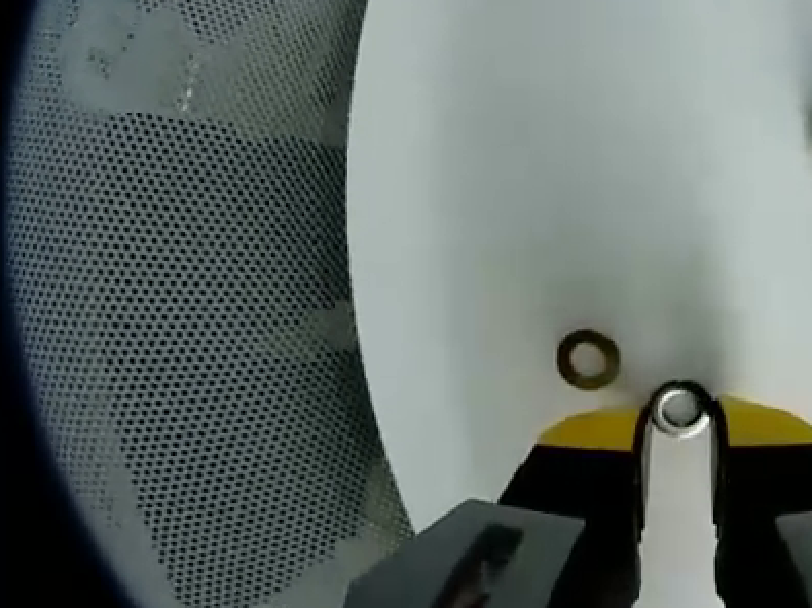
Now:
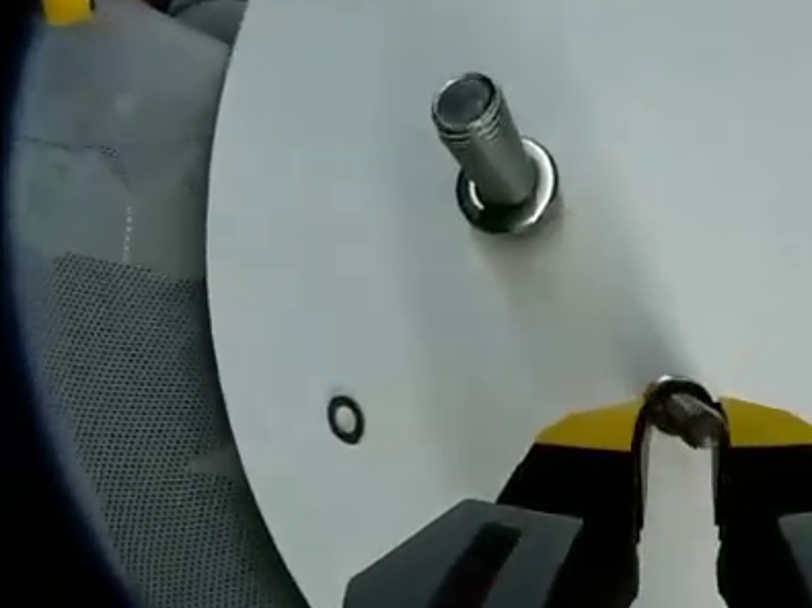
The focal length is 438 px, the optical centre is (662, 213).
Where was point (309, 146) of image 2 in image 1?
[557, 0]
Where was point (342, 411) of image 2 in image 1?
[583, 347]
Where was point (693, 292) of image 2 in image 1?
out of view
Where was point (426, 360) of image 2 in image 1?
[730, 295]
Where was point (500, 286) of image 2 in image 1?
out of view
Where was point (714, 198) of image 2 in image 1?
out of view
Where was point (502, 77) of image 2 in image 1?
out of view
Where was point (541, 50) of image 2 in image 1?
out of view
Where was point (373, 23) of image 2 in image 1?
out of view
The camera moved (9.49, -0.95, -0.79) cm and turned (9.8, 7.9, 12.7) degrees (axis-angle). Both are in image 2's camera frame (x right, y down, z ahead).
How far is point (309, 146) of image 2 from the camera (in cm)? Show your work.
In image 1: (557, 0)
Lens distortion: too large to triangulate
Depth by eye: about 15.5 cm
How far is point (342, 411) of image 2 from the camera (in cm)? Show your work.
In image 1: (583, 347)
Lens distortion: too large to triangulate
Depth by eye: about 12.1 cm
